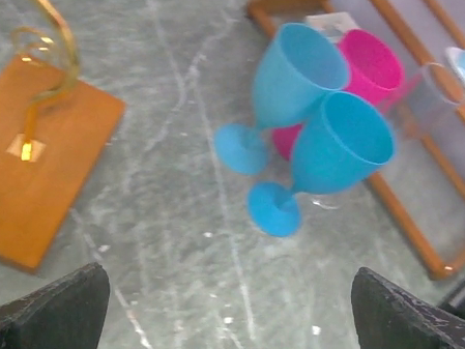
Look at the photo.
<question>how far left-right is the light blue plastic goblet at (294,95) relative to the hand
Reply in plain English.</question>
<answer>I'd say 5.0 centimeters right.</answer>
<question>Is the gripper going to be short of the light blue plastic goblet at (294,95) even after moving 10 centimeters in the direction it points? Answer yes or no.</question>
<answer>yes</answer>
